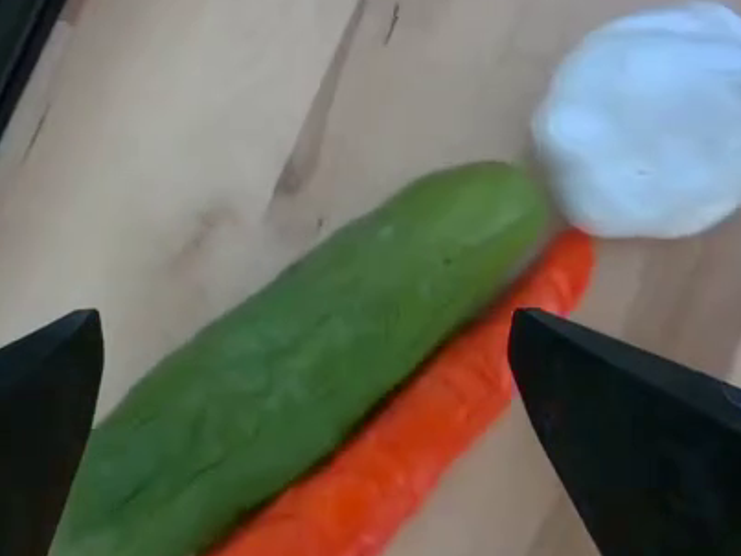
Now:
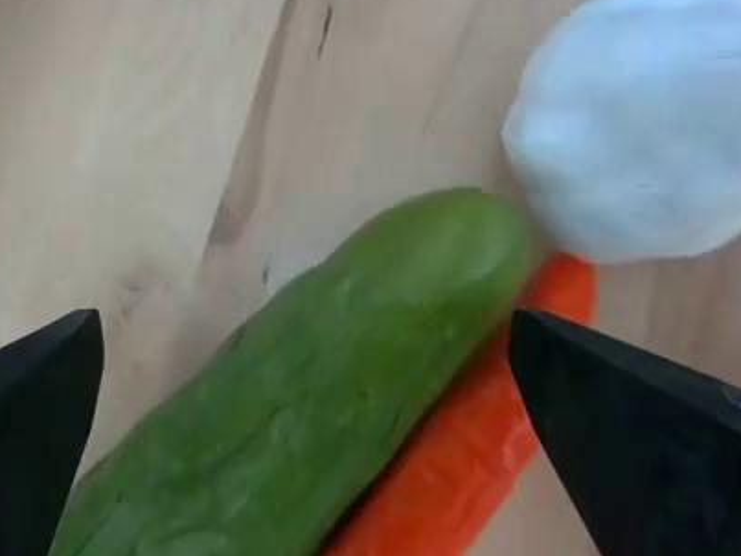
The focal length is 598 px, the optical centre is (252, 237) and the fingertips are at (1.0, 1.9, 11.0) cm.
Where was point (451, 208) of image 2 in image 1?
[481, 177]
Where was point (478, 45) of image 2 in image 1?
[522, 48]
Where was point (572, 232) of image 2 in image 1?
[580, 208]
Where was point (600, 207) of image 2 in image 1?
[604, 189]
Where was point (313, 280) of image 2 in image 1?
[364, 222]
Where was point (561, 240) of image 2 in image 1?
[570, 213]
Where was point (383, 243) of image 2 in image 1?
[422, 201]
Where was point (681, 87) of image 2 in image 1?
[677, 97]
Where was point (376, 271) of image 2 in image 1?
[415, 218]
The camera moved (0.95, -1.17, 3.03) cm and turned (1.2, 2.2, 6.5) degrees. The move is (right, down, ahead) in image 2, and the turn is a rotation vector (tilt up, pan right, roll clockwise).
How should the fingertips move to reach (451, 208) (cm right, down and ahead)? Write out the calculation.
Same point in image 1: (481, 177)
Lens distortion: small
Corrected for the turn = (481, 177) rotated by (-1.2, -2.2, -6.5) degrees = (447, 167)
Parallax in y = 167 - 208 = -41 px
Pixels from centre = 167 - 237 = -70 px
Depth = (focal length * move down - pixels from centre * move ahead) / parallax = (598 * (-1.17) - (-70) * 3.03) / (-41) = (-699.66 - (-212.1)) / (-41) = -487.56 / (-41) = 11.9 cm
Right of the camera = (x - centre x) * depth / focal length = (451 - 252) * 11.9 / 598 = 4.0 cm
Down from the camera = (y - centre y) * depth / focal length = (208 - 237) * 11.9 / 598 = -0.6 cm
Offset = (right, down, depth) - fingertips = (4.0, -0.6, 11.9) - (1.0, 1.9, 11.0) = (3.0, -2.5, 0.9) cm
Between the fingers? no
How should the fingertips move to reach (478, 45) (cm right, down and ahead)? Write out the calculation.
Same point in image 1: (522, 48)
Lens distortion: small
Corrected for the turn = (522, 48) rotated by (-1.2, -2.2, -6.5) degrees = (471, 37)
Parallax in y = 37 - 45 = -8 px, too small to triangulate
Depth by eye: about 15.0 cm
Right of the camera = (x - centre x) * depth / focal length = (478 - 252) * 15.0 / 598 = 5.7 cm
Down from the camera = (y - centre y) * depth / focal length = (45 - 237) * 15.0 / 598 = -4.8 cm
Offset = (right, down, depth) - fingertips = (5.7, -4.8, 15.0) - (1.0, 1.9, 11.0) = (4.7, -6.7, 4.0) cm
Between the fingers? no
